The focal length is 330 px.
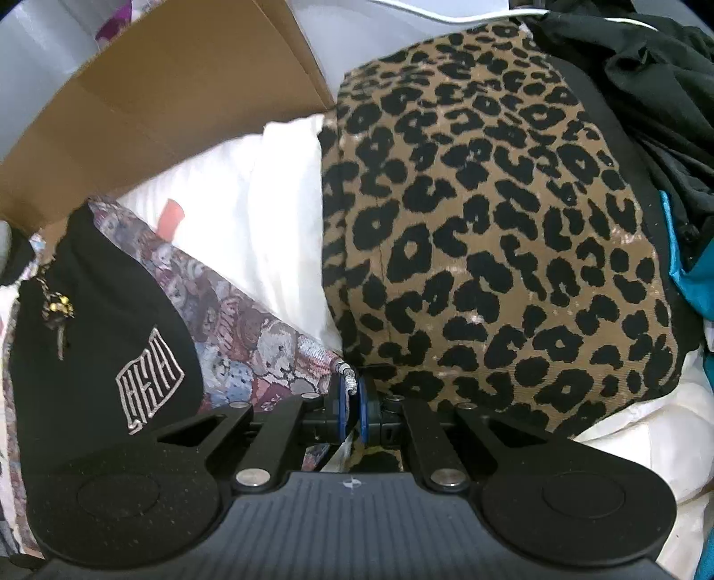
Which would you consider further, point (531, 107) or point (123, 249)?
point (123, 249)

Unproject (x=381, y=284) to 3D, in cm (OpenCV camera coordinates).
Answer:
(1.2, -0.8, 16.3)

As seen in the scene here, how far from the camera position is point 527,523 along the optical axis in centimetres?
4.2

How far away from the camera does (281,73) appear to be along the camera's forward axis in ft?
0.873

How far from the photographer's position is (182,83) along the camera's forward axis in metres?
0.262

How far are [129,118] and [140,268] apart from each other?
8.25 inches

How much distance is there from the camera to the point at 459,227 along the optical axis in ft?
0.507

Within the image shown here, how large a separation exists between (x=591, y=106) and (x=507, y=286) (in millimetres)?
201

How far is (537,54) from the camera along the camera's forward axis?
0.181 meters

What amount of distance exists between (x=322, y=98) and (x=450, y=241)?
0.250 m

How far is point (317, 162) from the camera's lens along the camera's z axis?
281mm

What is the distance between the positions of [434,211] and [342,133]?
0.081 m

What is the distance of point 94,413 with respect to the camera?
0.267m

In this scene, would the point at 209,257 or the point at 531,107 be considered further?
the point at 209,257

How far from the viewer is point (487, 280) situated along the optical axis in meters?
0.151

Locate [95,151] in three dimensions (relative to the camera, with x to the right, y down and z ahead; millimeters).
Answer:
(-419, -240, 365)

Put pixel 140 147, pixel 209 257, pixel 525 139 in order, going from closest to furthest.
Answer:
pixel 525 139, pixel 209 257, pixel 140 147
